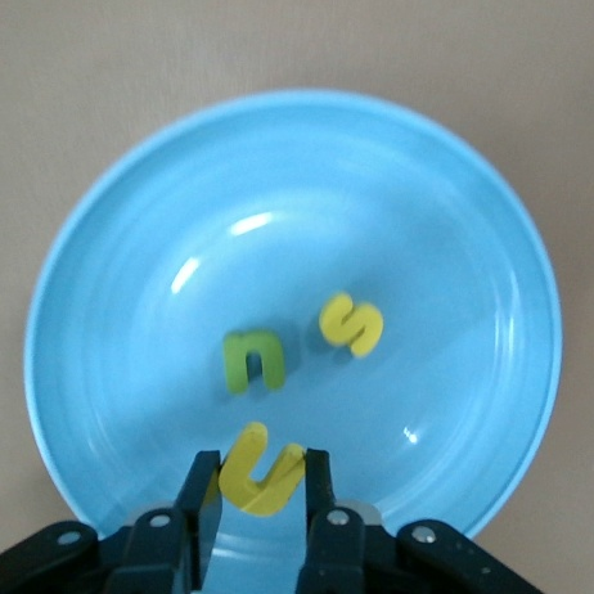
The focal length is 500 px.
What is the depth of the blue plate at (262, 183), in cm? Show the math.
Actual size ~ 19.2 cm
Edges: (29, 311), (561, 316)
Size in pixels = sqrt((561 - 29)**2 + (316 - 311)**2) = 532 px
Depth = focal length * actual size / size in pixels = 500 * 19.2 / 532 = 18.0 cm
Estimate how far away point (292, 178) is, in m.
0.185
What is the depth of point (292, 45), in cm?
18.5
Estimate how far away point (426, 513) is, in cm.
20.7
